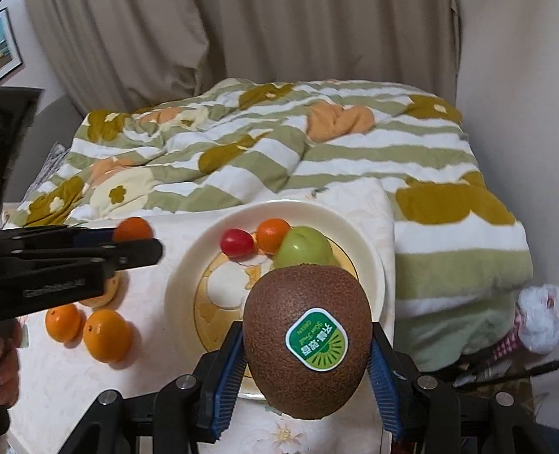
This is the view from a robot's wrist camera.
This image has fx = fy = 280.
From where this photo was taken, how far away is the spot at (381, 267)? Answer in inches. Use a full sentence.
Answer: The range from the camera to the spot at (381, 267) is 8 in.
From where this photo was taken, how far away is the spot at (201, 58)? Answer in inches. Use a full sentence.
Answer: The range from the camera to the spot at (201, 58) is 42 in.
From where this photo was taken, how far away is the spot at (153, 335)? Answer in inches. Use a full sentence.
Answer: The range from the camera to the spot at (153, 335) is 10 in.
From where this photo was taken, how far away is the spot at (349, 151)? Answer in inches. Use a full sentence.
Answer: The range from the camera to the spot at (349, 151) is 28 in.
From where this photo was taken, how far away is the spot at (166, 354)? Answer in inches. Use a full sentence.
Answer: The range from the camera to the spot at (166, 354) is 9 in.
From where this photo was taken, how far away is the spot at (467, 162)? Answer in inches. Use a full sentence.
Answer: The range from the camera to the spot at (467, 162) is 22 in.
